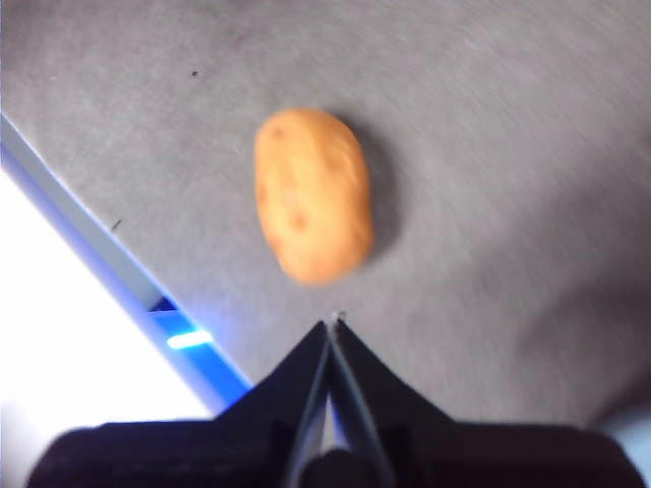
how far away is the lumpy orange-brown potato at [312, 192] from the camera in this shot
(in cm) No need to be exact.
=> 22cm
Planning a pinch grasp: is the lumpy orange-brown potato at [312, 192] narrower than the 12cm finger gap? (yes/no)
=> yes
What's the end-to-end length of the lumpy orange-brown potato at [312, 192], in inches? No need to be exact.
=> 4in
